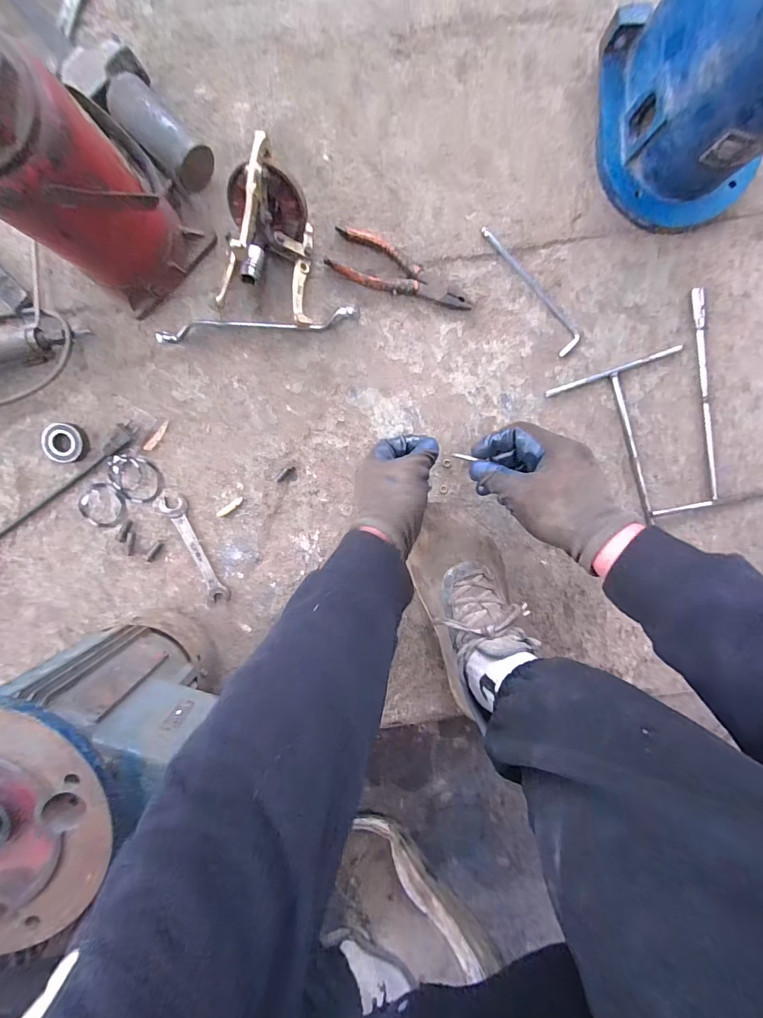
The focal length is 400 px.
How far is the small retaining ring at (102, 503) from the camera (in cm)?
54.4
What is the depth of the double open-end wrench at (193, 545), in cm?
55.3
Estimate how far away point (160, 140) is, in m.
0.439
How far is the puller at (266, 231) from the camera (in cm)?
45.8
